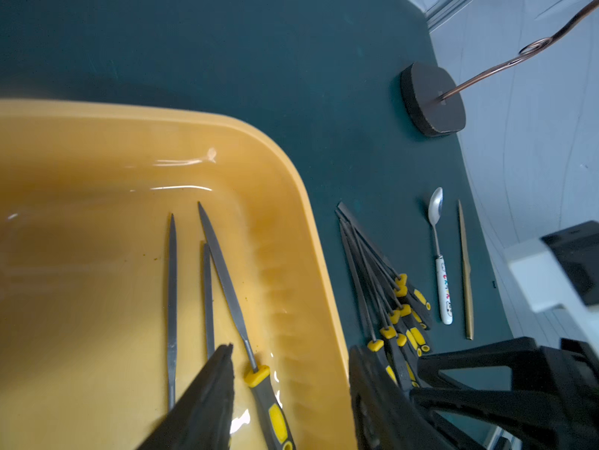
Q1. The spot at (324, 197) or the spot at (323, 284): which one is nearer the camera?
A1. spot at (323, 284)

Q2. Looking at this photo, is the spot at (29, 266) or the spot at (203, 361) farther from where the picture was taken?
A2. spot at (203, 361)

Q3. I need to know which is nearer the camera, the spot at (420, 132) or the spot at (397, 434).
A3. spot at (397, 434)

Q4. Estimate how far the spot at (203, 361) lies from the spot at (420, 132) in the physical scene. I need it in inches.
A4. 16.9

Q5. I'd like the distance from the camera to the spot at (89, 433). I need it in inches.
A5. 4.8

